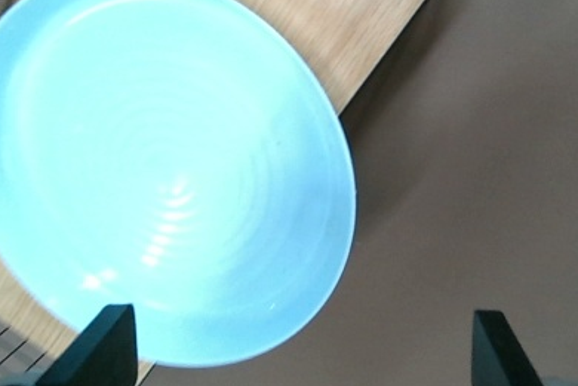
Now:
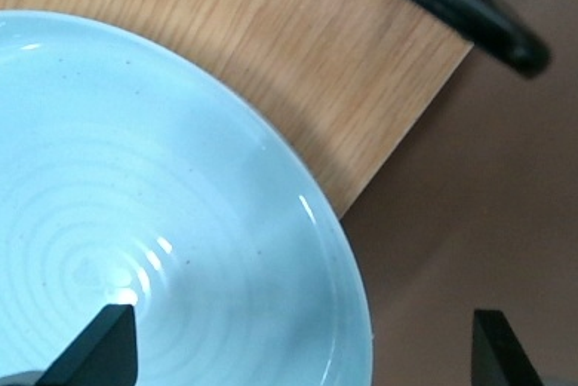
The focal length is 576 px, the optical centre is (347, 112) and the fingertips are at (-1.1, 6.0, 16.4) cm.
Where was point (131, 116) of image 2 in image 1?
[192, 44]
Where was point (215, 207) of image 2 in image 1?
[249, 110]
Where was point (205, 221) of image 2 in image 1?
[241, 122]
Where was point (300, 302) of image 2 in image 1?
[306, 179]
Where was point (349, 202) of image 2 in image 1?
[343, 105]
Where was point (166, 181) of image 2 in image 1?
[216, 91]
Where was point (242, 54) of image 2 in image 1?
[271, 1]
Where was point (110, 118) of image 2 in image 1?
[178, 45]
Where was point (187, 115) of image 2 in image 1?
[232, 42]
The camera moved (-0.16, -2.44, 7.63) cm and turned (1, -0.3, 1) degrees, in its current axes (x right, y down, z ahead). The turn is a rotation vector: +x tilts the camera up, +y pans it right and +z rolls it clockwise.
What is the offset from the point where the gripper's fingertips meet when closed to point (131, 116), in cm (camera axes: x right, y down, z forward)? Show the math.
Match in image 1: (192, 44)
Lens distortion: small
Corrected for the turn = (192, 44) rotated by (-1, 0.3, -1) degrees = (194, 57)
Parallax in x = 194 - 131 = 63 px
Pixels from centre = 194 - 347 = -153 px
Depth = (focal length · move right - pixels from centre · move ahead) / parallax = (576 · (-0.16) - (-153) · 7.63) / 63 = (-92.16 - (-1167.39)) / 63 = 1075.23 / 63 = 17.1 cm
Right of the camera = (x - centre x) · depth / focal length = (131 - 347) · 17.1 / 576 = -6.4 cm
Down from the camera = (y - centre y) · depth / focal length = (116 - 112) · 17.1 / 576 = 0.1 cm
From the fingertips = (right, down, depth) - fingertips = (-6.4, 0.1, 17.1) - (-1.1, 6.0, 16.4) = (-5.3, -5.9, 0.7) cm
Would the fingertips close on that exact spot? no
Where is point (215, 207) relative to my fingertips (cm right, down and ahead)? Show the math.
Match in image 1: (249, 110)
Lens distortion: small
Corrected for the turn = (249, 110) rotated by (-1, 0.3, -1) degrees = (252, 122)
Parallax in y = 122 - 207 = -85 px
Pixels from centre = 122 - 112 = 10 px
Depth = (focal length · move down - pixels from centre · move ahead) / parallax = (576 · (-2.44) - 10 · 7.63) / (-85) = (-1405.44 - 76.3) / (-85) = -1481.74 / (-85) = 17.4 cm
Right of the camera = (x - centre x) · depth / focal length = (215 - 347) · 17.4 / 576 = -4.0 cm
Down from the camera = (y - centre y) · depth / focal length = (207 - 112) · 17.4 / 576 = 2.9 cm
From the fingertips = (right, down, depth) - fingertips = (-4.0, 2.9, 17.4) - (-1.1, 6.0, 16.4) = (-2.9, -3.1, 1.0) cm
Would the fingertips close on that exact spot? no
